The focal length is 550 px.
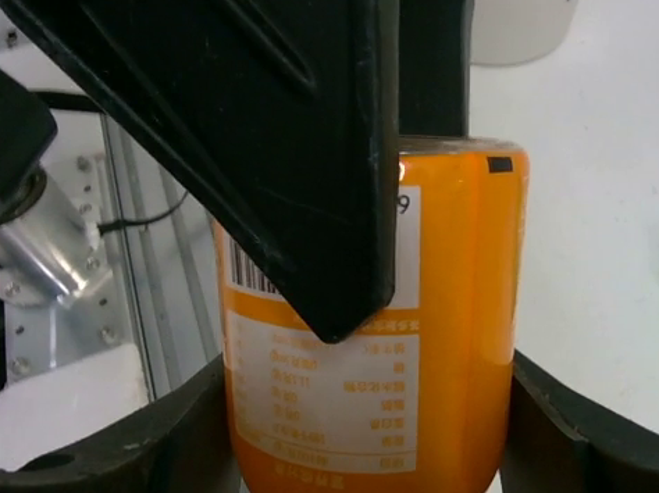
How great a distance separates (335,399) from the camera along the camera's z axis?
102mm

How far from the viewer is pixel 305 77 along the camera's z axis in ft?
0.288

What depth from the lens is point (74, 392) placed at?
1.238 feet

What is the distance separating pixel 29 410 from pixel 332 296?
0.360m

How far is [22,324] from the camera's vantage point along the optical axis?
41.0cm

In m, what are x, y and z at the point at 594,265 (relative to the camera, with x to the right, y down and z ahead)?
(0.199, 0.014, 0.394)

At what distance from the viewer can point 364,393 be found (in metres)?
0.101

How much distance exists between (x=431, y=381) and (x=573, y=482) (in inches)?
1.25

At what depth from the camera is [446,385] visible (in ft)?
0.338

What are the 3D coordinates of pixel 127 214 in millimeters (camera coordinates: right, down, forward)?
(-169, -26, 476)

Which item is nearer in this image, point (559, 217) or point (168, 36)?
point (168, 36)

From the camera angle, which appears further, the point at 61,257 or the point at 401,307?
the point at 61,257

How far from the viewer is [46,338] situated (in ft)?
1.316

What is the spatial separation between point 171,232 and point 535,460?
0.403m

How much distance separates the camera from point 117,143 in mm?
527

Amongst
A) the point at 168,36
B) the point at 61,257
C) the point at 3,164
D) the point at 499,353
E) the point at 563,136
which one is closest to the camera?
the point at 168,36

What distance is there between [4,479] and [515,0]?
1.697ft

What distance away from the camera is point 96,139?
0.524 metres

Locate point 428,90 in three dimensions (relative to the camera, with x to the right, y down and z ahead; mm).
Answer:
(27, -42, 148)

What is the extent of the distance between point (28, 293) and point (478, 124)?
392 mm

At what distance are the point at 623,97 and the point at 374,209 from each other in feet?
1.651

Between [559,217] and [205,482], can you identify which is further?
[559,217]

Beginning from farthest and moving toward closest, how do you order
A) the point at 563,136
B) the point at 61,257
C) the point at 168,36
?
the point at 563,136, the point at 61,257, the point at 168,36
